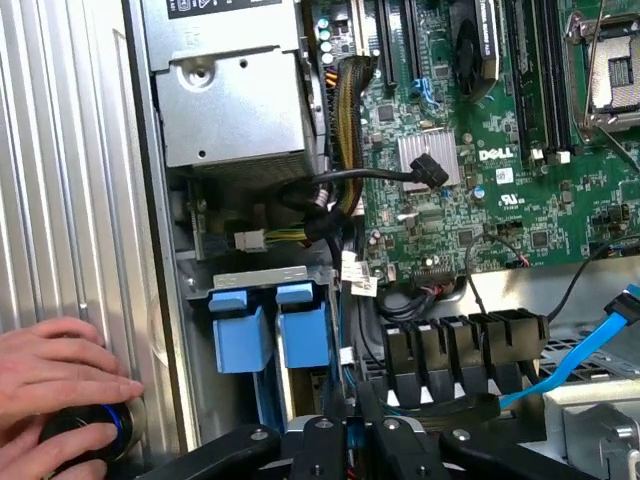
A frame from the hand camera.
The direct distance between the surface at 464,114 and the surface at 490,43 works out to 76 millimeters.
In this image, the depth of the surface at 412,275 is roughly 318 millimeters.
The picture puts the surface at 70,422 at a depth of 307 millimeters.
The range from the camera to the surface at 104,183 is 356 millimeters.
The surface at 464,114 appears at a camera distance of 315 millimeters.
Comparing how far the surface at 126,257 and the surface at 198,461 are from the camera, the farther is the surface at 126,257.
